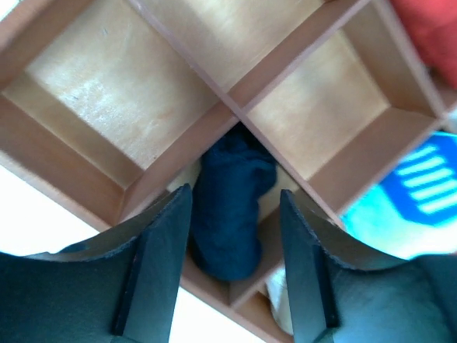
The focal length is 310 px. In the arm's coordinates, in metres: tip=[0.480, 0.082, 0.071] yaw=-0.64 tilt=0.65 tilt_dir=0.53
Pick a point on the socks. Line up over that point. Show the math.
Socks: pixel (227, 217)
Where the gripper would land: (230, 185)
Gap right in the image ≈ -0.002 m
Gap up in the image ≈ -0.019 m
Image right, in the arm's axes = (cos(yaw), sin(yaw)) = (cos(-0.64), sin(-0.64)) = (0.802, -0.597)
Image up, in the arm's axes = (-sin(yaw), cos(yaw)) = (0.597, 0.802)
Move = gap right · image right + gap up · image up = -0.002 · (0.802, -0.597) + (-0.019) · (0.597, 0.802) = (-0.013, -0.014) m
Target = tip + move = (0.480, 0.082) + (-0.013, -0.014) = (0.467, 0.068) m
Length of the move = √((-0.013)² + (-0.014)²) = 0.019 m
Lined up before moving (within 0.02 m)? 0.019 < 0.02, so yes
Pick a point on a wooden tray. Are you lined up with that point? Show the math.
Wooden tray: pixel (305, 54)
Where the gripper would land: (230, 185)
Gap right in the image ≈ 0.034 m
Gap up in the image ≈ 0.065 m
Image right, in the arm's axes = (cos(yaw), sin(yaw)) = (cos(-0.64), sin(-0.64)) = (0.802, -0.597)
Image up, in the arm's axes = (-sin(yaw), cos(yaw)) = (0.597, 0.802)
Move = gap right · image right + gap up · image up = 0.034 · (0.802, -0.597) + 0.065 · (0.597, 0.802) = (0.066, 0.032) m
Target = tip + move = (0.480, 0.082) + (0.066, 0.032) = (0.546, 0.114) m
Length of the move = √(0.066² + 0.032²) = 0.073 m
Lined up (within 0.02 m)? 0.073 ≥ 0.02, so no
